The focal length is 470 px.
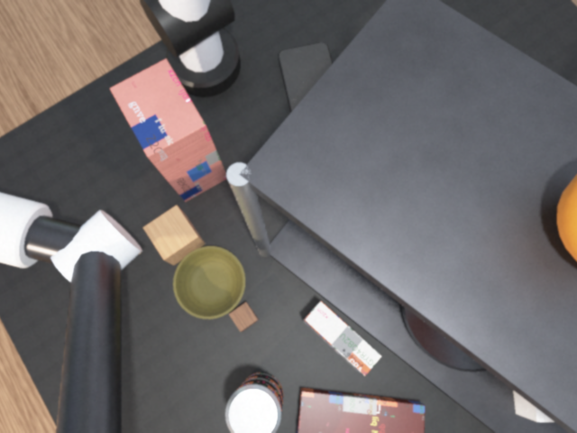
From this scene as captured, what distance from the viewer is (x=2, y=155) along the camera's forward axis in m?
0.644

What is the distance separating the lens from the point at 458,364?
0.542 meters

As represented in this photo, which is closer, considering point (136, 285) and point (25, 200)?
point (25, 200)

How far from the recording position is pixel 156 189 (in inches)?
24.85

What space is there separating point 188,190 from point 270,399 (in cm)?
28.1

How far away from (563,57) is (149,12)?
1.866ft

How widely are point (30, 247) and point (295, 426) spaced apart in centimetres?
36.5

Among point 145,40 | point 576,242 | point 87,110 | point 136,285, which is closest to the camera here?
point 576,242

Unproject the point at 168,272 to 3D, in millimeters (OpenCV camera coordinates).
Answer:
(-157, 73, 605)

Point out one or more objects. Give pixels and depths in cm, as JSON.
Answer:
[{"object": "cube", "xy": [243, 317], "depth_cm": 56.6}, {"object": "can", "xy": [255, 405], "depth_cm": 44.1}, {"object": "bowl", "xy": [209, 282], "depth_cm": 59.7}, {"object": "block", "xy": [173, 235], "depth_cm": 56.6}]

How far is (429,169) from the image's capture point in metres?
0.300

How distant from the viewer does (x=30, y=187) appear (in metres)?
0.633

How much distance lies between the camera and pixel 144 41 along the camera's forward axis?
1.490m

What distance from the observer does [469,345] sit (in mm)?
275

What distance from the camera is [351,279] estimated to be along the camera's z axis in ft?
1.920

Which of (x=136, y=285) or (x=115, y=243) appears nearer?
(x=115, y=243)

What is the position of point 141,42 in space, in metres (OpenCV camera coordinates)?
(-0.474, -0.557, 1.489)

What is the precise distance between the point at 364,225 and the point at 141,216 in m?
0.412
